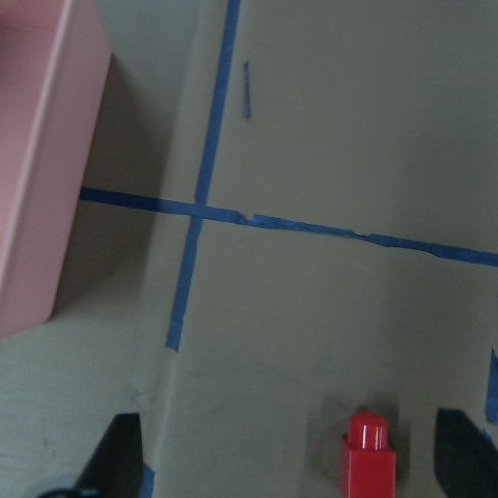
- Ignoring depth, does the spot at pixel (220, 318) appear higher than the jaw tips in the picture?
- yes
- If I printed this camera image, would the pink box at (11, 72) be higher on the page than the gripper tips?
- yes
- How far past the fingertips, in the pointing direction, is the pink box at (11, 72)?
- approximately 23.1 centimetres
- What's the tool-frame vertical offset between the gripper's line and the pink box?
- up by 17.0 centimetres
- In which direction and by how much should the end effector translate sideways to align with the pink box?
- left by 19.6 centimetres
